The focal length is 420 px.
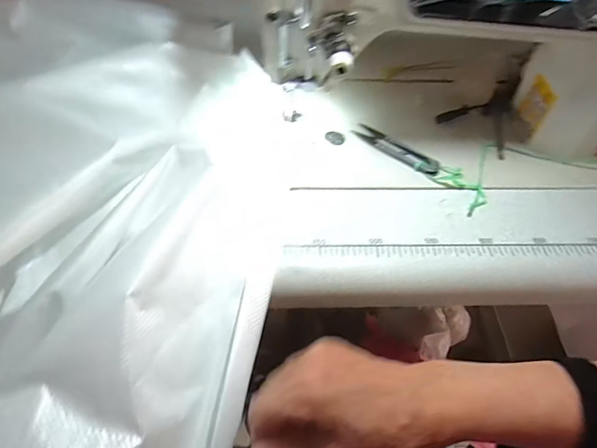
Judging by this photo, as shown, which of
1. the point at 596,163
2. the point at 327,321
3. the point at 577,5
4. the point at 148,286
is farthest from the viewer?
the point at 327,321

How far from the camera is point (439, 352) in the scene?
1.659ft

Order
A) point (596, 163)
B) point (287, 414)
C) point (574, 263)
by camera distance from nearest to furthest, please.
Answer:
1. point (287, 414)
2. point (574, 263)
3. point (596, 163)

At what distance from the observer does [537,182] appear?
0.405 metres

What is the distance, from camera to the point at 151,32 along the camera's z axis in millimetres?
426

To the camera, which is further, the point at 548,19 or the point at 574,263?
the point at 574,263

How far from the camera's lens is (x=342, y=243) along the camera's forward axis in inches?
14.25

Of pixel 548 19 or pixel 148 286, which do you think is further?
pixel 548 19

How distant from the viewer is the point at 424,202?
1.301ft

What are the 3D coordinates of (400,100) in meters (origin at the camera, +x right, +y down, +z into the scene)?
(0.121, -0.147, 0.491)

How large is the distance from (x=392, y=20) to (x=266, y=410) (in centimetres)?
28.9

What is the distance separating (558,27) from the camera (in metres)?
0.307

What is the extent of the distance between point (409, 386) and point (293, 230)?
0.161 meters

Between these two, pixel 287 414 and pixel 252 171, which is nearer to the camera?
pixel 287 414

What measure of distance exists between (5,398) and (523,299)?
0.393 metres

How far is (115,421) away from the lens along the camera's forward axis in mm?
236

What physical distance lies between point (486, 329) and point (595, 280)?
568mm

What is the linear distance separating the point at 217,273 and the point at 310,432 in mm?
136

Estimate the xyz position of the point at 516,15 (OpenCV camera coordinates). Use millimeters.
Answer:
(159, -152, 302)

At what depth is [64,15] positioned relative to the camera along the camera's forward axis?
0.421 meters

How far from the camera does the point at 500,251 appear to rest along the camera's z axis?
0.362 metres

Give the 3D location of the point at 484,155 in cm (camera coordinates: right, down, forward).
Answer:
(19.1, -7.0, 42.6)

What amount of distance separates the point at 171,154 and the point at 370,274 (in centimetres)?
19.1
